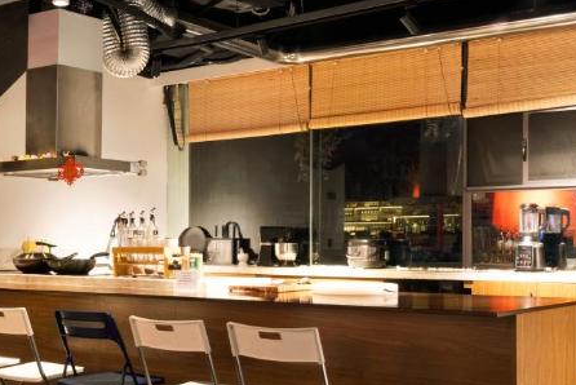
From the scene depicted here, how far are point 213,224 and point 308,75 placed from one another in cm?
198

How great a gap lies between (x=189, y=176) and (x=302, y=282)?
303cm

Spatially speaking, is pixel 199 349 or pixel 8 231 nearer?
pixel 199 349

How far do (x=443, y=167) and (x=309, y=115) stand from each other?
4.48ft

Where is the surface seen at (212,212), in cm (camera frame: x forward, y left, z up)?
(927, 81, -21)

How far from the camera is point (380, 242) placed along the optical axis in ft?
26.5

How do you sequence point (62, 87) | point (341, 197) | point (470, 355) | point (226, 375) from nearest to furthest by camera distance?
point (470, 355)
point (226, 375)
point (62, 87)
point (341, 197)

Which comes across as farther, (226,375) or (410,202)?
(410,202)

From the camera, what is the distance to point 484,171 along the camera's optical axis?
7.55 m

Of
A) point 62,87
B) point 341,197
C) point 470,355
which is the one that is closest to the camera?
point 470,355

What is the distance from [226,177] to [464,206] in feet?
8.72

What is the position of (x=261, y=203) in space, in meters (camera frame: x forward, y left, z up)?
(8.96, 0.28, -0.11)

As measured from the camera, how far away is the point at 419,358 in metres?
3.96

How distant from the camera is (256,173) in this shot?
901 cm

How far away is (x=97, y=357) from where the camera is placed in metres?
4.95

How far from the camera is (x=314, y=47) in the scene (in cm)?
788

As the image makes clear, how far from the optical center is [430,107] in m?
7.56

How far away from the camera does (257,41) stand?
25.0 feet

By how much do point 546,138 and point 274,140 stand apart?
2737 mm

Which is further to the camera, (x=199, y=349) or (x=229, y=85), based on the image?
(x=229, y=85)

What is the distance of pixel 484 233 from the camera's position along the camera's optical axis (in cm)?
757

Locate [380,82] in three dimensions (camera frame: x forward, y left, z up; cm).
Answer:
(785, -81, 99)

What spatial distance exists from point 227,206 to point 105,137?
1543 mm
